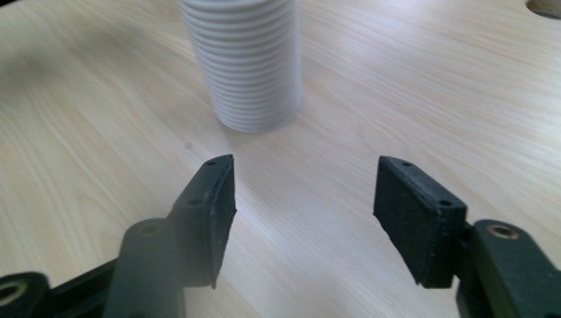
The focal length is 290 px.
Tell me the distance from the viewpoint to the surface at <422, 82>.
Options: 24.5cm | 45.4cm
24.5cm
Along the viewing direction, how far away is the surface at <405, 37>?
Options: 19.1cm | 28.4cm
28.4cm
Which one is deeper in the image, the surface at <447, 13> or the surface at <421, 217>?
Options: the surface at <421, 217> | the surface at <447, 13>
the surface at <447, 13>
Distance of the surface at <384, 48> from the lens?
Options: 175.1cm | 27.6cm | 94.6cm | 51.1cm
27.6cm
